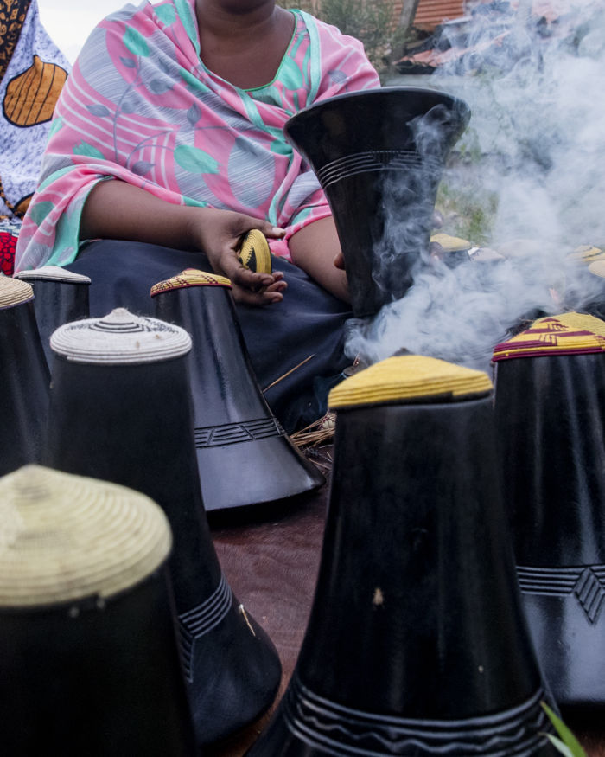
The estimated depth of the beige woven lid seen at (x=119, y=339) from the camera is 0.873 metres.
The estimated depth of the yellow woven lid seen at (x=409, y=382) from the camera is 0.786 metres.
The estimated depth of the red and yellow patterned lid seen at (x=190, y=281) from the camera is 1.305 metres.
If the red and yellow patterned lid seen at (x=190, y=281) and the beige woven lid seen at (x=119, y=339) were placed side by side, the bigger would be the beige woven lid.
